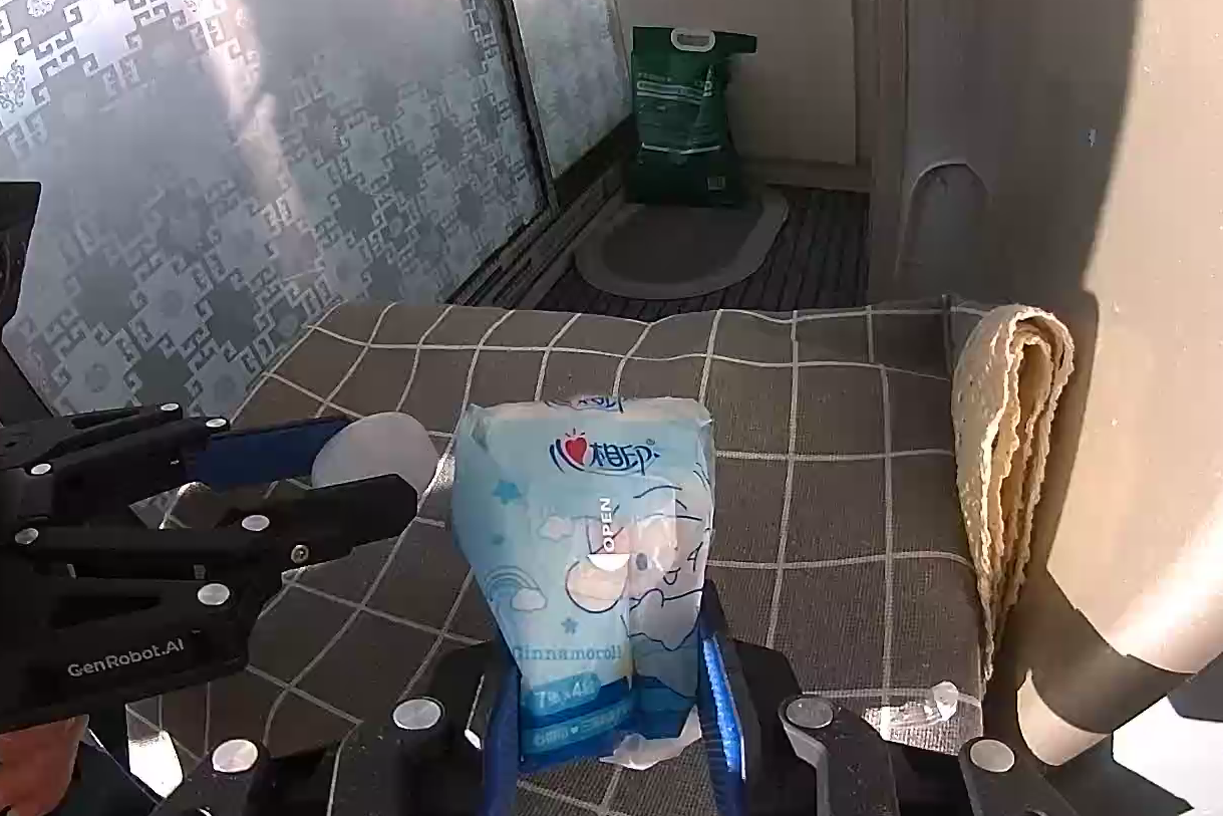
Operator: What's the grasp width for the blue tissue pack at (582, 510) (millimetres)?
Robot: 40mm
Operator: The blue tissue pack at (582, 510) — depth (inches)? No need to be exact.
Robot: 4in
